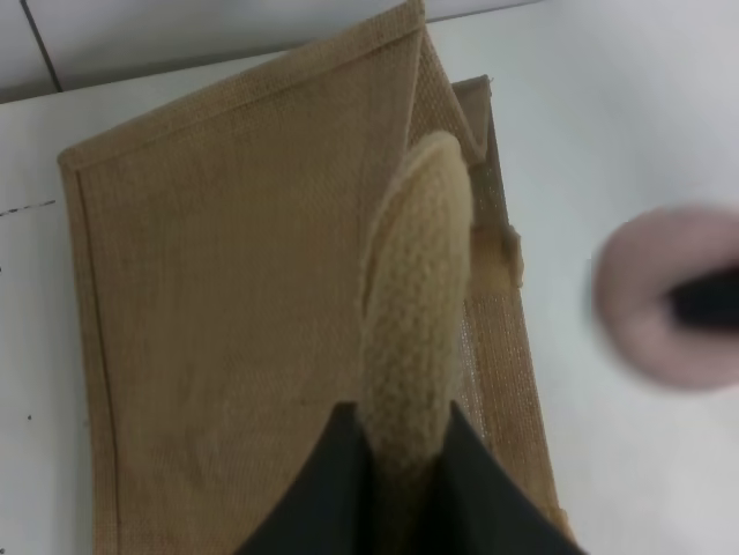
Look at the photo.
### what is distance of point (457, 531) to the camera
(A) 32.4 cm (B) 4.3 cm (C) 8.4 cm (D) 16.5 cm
C

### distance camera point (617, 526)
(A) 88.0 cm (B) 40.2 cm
B

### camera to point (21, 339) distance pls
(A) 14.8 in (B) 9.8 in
A

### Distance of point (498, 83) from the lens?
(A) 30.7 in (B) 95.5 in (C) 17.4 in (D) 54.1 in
C

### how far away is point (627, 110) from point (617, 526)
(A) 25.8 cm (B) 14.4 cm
A

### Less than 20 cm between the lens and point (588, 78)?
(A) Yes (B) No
B

